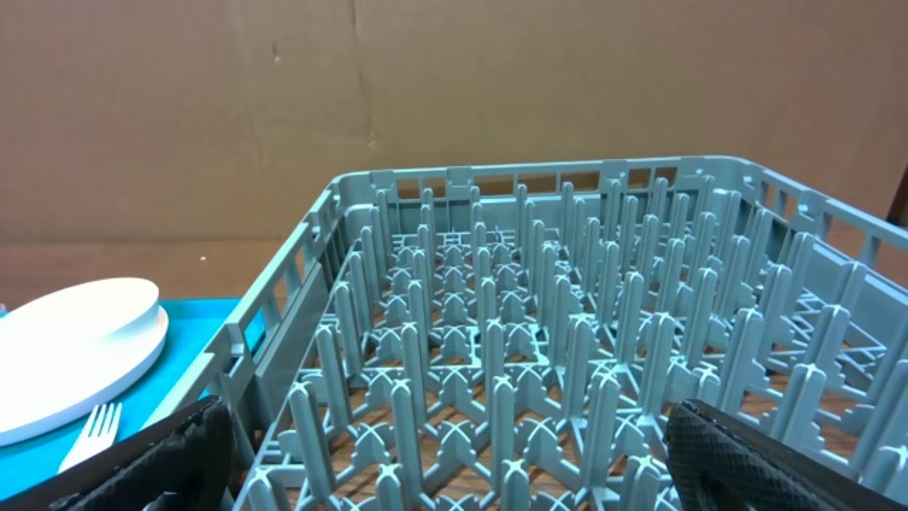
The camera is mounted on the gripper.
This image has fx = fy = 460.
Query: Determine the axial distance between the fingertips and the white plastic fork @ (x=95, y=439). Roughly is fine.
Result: 0.16 meters
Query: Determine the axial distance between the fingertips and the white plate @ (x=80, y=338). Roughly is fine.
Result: 0.23 meters
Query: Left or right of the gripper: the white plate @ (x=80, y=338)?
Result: left
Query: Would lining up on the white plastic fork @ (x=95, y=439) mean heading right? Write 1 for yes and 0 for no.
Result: 0
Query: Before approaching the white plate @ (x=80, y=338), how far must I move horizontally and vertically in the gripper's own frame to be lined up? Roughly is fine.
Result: left by 0.29 meters, then down by 0.14 meters
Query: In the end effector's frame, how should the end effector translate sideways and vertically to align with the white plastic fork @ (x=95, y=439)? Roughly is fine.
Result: left by 0.25 meters, then down by 0.18 meters
